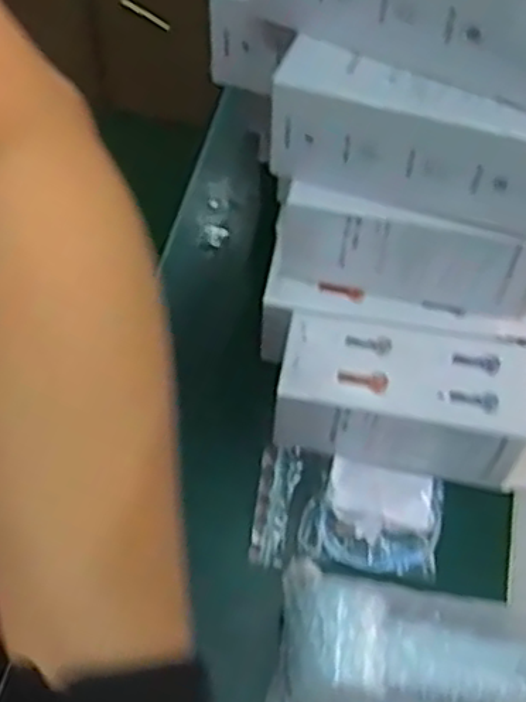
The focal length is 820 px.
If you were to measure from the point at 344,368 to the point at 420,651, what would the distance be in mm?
186

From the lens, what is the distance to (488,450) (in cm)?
54.3

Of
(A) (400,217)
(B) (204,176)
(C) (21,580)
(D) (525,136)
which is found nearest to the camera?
(C) (21,580)

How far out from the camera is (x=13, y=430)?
0.257 meters

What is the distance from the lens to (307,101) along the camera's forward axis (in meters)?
0.494

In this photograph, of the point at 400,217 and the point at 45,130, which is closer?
the point at 45,130

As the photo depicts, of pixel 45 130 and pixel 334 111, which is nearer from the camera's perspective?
pixel 45 130

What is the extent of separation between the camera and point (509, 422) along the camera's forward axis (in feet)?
1.706

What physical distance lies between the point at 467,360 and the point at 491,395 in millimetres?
31

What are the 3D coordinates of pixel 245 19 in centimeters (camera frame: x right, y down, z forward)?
(-1.2, -21.4, 54.4)

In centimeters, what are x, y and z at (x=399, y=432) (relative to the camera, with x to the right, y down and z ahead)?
(9.0, 5.4, 54.0)

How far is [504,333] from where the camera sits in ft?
1.832

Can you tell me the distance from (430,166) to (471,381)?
14.0 centimetres

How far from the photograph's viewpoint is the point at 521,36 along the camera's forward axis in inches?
17.37

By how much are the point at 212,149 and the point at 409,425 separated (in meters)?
0.334

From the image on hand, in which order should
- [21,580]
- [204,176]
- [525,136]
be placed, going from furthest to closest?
[204,176] → [525,136] → [21,580]

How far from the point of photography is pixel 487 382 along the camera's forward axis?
1.756 feet

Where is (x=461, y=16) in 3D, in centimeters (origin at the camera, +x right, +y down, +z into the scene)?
(10.5, -17.7, 45.2)

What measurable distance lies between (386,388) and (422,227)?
0.343 feet

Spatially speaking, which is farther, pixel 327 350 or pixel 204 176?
pixel 204 176

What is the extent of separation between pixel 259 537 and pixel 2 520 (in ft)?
1.000

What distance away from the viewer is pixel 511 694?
1.431 ft

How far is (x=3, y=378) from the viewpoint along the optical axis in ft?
0.841
